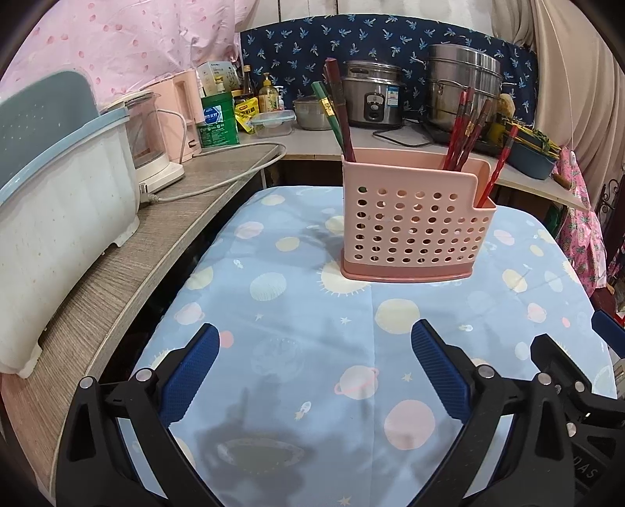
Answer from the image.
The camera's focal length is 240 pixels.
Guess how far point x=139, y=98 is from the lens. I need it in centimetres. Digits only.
30.5

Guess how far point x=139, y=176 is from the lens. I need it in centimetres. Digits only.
38.0

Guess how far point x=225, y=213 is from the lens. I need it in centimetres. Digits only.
43.8

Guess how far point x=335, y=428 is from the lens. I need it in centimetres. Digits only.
16.4

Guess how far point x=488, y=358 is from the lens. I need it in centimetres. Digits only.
18.8

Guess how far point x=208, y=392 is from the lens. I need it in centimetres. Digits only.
18.9

